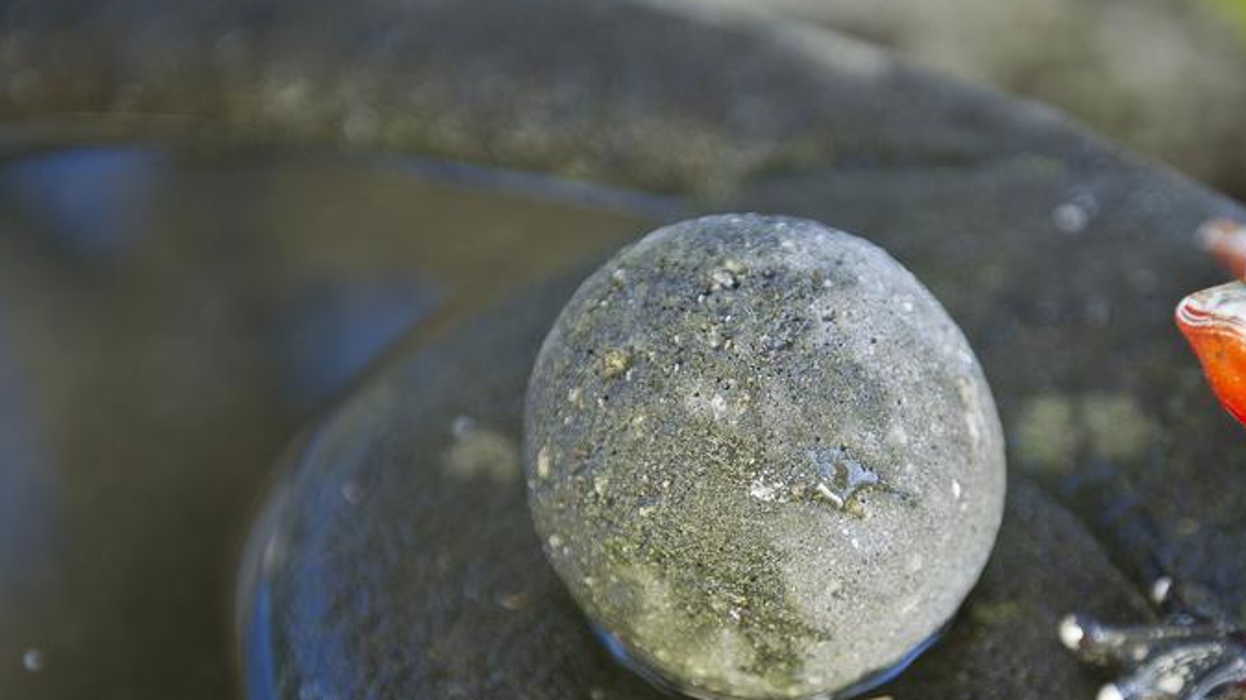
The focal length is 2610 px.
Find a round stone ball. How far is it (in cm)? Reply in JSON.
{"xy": [764, 460], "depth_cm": 32.1}
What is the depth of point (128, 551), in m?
0.400
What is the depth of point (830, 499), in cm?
32.2
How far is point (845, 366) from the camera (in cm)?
32.3
